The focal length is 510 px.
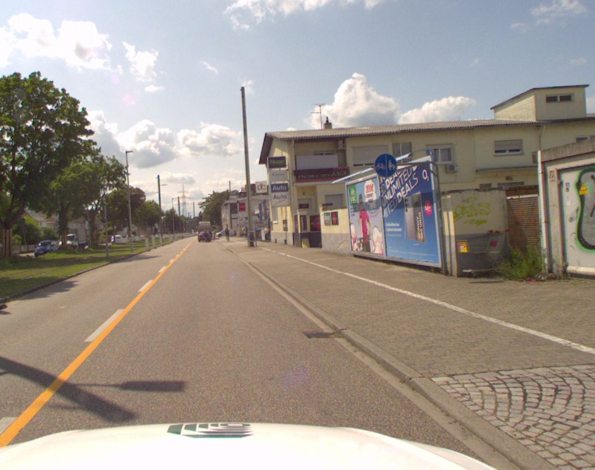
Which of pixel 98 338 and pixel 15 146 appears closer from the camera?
pixel 98 338

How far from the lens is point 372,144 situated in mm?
35641

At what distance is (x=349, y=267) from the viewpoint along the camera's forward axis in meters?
16.9

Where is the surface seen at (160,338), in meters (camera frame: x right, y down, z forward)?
(-1.99, 1.47, 7.04)

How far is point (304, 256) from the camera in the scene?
2312cm

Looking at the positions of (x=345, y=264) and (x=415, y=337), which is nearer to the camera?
(x=415, y=337)

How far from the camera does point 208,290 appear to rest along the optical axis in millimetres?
12707

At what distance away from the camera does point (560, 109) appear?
39139mm

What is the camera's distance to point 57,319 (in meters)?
8.69

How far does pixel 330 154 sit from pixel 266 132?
642cm

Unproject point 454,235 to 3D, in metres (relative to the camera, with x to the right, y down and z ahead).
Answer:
(3.62, 0.02, 13.22)

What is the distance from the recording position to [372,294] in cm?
1091

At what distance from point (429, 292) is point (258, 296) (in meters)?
3.64

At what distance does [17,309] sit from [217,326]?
5.68m

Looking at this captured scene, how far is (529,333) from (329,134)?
29.6 metres

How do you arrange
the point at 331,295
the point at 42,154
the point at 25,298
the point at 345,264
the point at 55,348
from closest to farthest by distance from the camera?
1. the point at 55,348
2. the point at 331,295
3. the point at 25,298
4. the point at 345,264
5. the point at 42,154

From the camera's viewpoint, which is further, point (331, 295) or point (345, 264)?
point (345, 264)

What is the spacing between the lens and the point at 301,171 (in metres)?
34.5

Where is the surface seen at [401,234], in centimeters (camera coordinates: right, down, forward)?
(292, -2, 1615)

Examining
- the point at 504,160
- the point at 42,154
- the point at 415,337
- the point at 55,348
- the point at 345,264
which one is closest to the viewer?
the point at 55,348

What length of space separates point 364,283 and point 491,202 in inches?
145

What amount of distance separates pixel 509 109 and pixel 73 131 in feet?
108

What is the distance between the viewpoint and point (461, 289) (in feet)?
35.1
